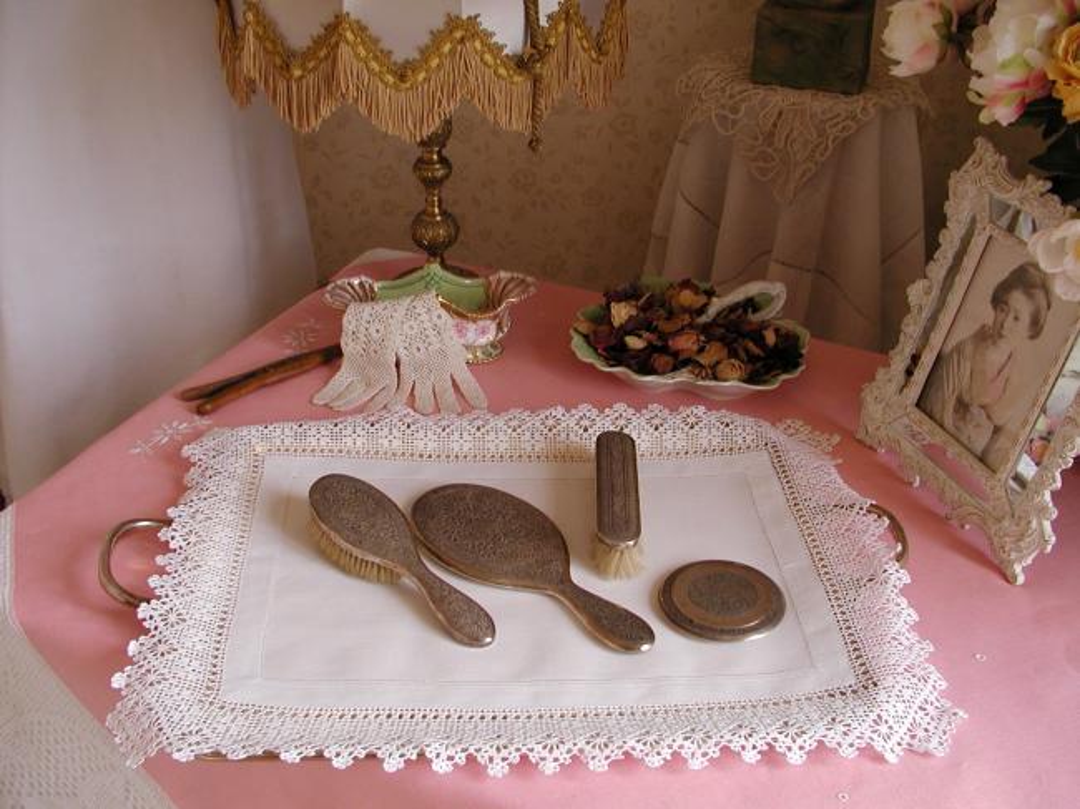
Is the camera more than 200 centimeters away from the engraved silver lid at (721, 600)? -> No.
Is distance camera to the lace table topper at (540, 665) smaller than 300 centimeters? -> Yes.
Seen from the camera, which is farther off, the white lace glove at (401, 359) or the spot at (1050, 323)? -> The white lace glove at (401, 359).
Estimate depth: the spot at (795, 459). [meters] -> 1.34 meters.
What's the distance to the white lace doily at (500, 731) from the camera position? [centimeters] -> 110 centimeters.
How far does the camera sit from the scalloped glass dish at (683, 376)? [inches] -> 56 inches.
